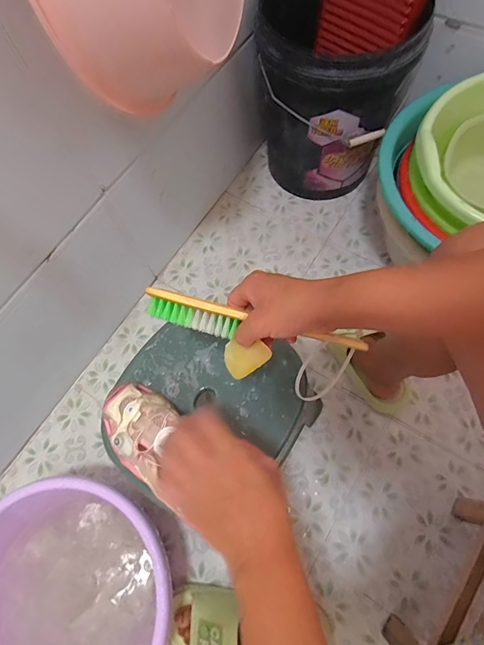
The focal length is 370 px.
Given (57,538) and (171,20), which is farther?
(57,538)

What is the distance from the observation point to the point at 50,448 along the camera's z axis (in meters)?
0.779

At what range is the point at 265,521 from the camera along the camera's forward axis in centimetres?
28.3

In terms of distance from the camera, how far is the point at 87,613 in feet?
1.966

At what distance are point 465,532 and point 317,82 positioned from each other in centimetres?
84.9

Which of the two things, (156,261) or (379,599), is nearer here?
(379,599)

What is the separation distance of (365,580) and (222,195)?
0.917 meters

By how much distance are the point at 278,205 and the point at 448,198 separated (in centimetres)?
43.9

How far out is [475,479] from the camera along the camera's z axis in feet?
2.335

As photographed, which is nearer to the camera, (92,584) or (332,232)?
(92,584)

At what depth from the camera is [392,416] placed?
0.749 metres

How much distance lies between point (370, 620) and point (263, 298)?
0.652 m

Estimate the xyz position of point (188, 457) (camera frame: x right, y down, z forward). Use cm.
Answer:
(-4.4, 10.9, 30.0)

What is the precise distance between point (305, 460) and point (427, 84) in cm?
96.3

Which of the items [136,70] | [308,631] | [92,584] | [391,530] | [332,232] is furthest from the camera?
[332,232]

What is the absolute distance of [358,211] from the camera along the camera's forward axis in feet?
3.162

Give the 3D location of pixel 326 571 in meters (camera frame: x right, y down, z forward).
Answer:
(0.152, 0.447, 0.663)

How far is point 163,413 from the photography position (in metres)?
0.451

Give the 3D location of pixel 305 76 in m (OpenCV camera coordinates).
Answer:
(0.114, -0.441, 0.661)

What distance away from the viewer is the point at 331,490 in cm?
70.9

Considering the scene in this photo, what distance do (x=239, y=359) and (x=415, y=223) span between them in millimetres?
456

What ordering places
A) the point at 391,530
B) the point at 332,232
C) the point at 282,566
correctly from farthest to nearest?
the point at 332,232 → the point at 391,530 → the point at 282,566

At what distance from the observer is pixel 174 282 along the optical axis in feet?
2.961
